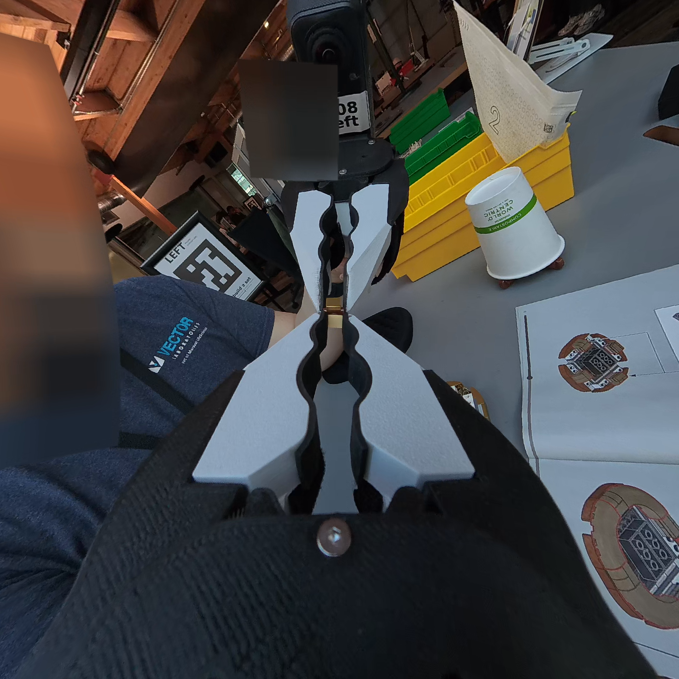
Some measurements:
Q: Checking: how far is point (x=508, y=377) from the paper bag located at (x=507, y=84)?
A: 39.3 cm
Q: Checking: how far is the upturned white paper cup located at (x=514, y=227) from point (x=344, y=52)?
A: 25.9 cm
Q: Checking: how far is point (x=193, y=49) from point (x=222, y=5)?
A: 66.8 cm
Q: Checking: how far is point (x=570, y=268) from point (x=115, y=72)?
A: 650.1 cm
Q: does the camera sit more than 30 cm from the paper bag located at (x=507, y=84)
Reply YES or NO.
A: YES
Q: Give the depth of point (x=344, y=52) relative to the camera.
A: 17.1 cm
